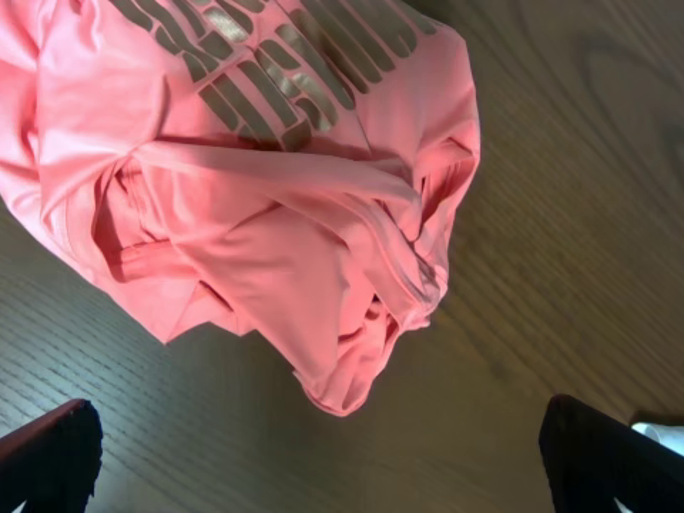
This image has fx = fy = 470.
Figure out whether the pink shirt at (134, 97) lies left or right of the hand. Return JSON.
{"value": "left"}
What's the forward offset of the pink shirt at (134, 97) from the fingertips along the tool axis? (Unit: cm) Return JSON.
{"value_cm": 17}
